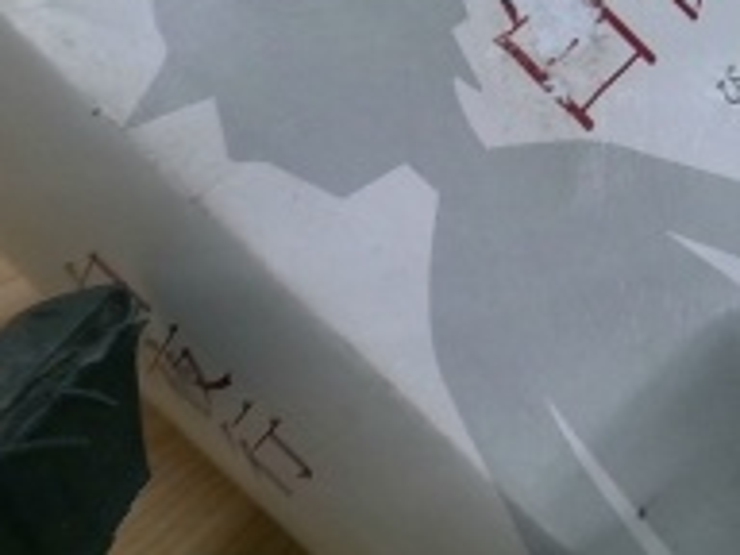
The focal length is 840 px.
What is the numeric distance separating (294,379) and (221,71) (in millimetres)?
36

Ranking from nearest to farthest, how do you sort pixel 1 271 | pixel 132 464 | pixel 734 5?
pixel 132 464 < pixel 734 5 < pixel 1 271

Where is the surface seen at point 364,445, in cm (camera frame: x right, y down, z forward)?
(-0.1, 1.9, 9.3)

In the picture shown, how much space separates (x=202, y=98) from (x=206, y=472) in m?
0.077

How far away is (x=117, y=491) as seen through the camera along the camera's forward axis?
0.085 meters

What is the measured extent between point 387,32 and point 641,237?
0.039 m

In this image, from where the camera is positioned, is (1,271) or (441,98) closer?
(441,98)

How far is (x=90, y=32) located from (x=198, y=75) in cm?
1.2

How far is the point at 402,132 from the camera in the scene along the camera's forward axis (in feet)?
0.319

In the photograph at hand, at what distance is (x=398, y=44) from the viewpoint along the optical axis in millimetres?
100

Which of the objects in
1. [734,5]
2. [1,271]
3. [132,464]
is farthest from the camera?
[1,271]

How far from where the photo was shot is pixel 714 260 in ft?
0.329

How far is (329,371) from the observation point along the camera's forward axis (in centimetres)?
9.2

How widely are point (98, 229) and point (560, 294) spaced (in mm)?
54

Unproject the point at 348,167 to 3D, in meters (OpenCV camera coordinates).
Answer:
(-0.002, -0.012, 0.095)

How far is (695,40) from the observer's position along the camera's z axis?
0.111 metres

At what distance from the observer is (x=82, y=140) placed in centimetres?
9.2

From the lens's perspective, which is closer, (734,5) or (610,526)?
(610,526)

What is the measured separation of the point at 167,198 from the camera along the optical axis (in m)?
0.091

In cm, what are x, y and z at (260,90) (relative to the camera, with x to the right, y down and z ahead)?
(-1.2, -2.1, 9.4)

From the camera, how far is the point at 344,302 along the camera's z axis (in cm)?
9.1

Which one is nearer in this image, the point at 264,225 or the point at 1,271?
the point at 264,225

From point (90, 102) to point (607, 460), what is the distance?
6.8 cm
